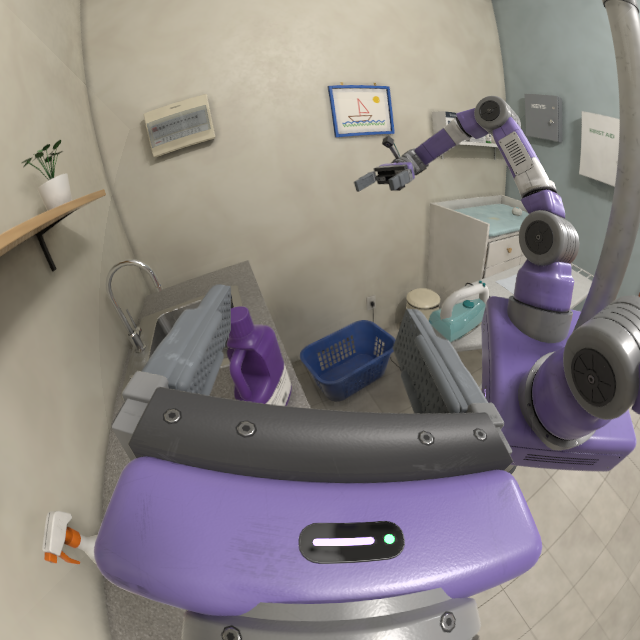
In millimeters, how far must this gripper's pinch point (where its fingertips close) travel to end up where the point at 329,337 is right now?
1737

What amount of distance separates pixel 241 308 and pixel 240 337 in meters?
0.06

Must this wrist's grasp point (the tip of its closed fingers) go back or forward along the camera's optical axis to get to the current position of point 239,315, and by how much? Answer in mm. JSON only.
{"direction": "forward", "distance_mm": 371}

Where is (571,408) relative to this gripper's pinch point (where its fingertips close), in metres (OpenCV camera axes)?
(0.308, 0.108, 0.081)

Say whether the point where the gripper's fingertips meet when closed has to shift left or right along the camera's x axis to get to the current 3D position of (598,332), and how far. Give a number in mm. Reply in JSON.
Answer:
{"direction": "right", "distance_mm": 268}

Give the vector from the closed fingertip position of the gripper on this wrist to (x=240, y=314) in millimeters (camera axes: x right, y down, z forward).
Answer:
(-151, -10, 374)

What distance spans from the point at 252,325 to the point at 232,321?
0.05 m

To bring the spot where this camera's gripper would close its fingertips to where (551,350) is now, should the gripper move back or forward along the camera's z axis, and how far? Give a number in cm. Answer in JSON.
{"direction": "forward", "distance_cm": 25.3}

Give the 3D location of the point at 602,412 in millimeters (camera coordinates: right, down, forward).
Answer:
(298, 97, 178)

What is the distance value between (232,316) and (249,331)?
0.145 feet

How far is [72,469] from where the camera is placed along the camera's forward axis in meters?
0.42

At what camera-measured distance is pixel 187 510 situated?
3.8 cm

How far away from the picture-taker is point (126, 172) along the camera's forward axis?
41.65 inches

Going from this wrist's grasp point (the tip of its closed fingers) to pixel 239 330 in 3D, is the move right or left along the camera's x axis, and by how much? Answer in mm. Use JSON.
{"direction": "left", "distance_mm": 151}

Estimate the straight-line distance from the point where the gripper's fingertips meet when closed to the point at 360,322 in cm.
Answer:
183.5

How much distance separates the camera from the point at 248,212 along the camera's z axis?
1433mm

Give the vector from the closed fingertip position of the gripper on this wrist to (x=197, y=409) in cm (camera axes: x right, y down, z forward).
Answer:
(-2.7, 2.1, -9.4)

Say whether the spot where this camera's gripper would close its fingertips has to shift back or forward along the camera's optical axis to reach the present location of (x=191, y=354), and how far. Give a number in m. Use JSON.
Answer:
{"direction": "back", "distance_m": 0.063}

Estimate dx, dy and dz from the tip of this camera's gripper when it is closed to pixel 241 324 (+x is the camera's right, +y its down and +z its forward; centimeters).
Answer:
(-14.6, 0.9, 36.3)

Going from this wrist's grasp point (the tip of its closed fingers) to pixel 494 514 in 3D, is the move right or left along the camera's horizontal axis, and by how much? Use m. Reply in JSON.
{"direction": "right", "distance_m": 0.039}
